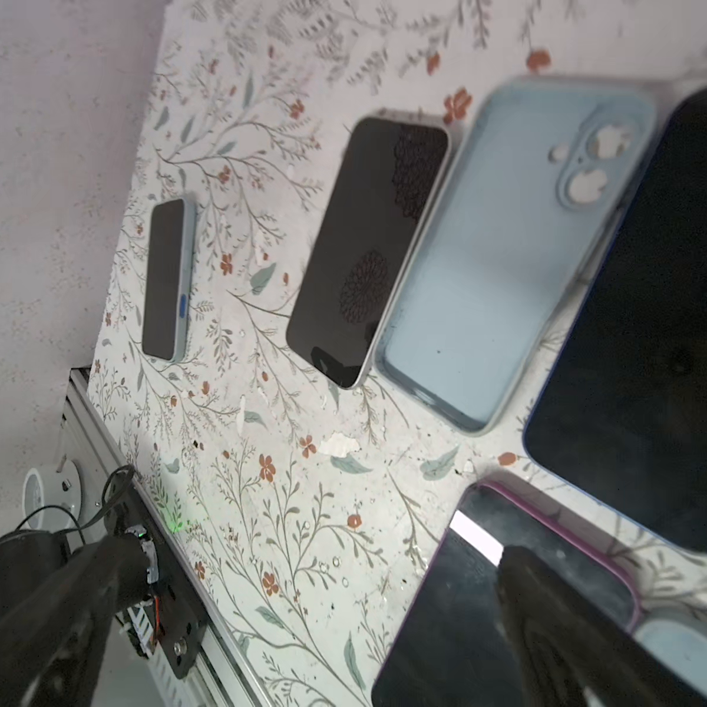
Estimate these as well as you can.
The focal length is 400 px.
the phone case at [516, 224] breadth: 7.7 cm
